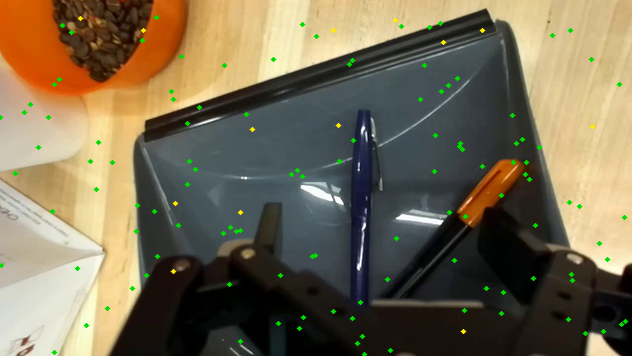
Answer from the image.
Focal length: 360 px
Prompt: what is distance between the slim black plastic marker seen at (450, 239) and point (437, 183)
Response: Around 3.3 cm.

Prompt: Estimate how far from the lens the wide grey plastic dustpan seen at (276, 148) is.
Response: Around 23.0 cm.

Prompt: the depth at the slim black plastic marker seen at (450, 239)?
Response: Around 20.7 cm.

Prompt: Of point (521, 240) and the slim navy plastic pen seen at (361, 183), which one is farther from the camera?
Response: The slim navy plastic pen seen at (361, 183).

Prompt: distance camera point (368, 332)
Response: Around 7.4 cm.

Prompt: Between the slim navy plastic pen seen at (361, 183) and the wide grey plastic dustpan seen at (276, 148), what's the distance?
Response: Around 5.9 cm.

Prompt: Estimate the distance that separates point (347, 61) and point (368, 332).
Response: Around 17.7 cm.

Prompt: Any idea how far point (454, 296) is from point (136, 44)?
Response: Around 25.4 cm.

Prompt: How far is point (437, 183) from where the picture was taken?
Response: Around 21.1 cm.

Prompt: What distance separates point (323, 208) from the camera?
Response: Around 22.7 cm.

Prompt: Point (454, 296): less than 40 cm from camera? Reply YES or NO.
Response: YES.

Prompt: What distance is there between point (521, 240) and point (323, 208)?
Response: Around 12.0 cm.

